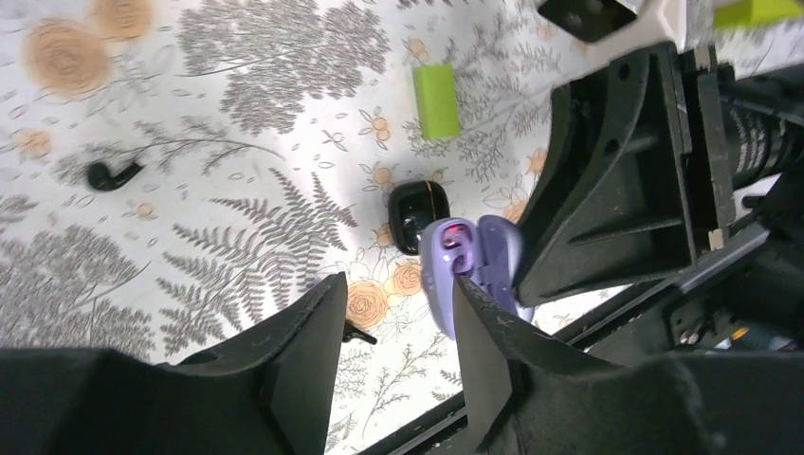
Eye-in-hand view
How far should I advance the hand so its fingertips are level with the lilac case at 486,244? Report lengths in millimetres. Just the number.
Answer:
41
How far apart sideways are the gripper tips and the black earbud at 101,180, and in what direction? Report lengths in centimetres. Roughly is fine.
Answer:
18 left
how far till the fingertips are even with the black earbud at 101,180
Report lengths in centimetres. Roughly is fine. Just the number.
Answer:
9
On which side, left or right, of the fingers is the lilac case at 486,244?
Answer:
right
